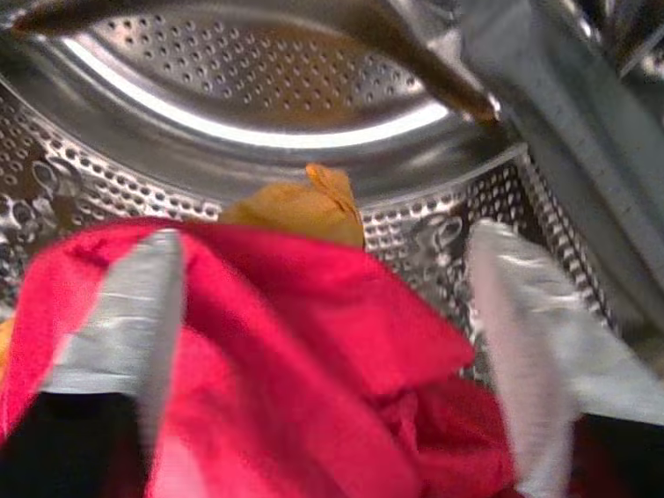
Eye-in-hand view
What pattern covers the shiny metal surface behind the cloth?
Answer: Rows of small round dots
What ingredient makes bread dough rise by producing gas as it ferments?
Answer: Yeast
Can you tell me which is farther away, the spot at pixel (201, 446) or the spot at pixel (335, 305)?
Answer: the spot at pixel (335, 305)
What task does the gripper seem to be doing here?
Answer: It seems to be loading or unloading clothes at a laundry machine.
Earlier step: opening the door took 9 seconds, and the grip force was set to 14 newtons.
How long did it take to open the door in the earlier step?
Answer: Opening the door took 9 seconds.
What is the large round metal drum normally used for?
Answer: Washing or drying laundry
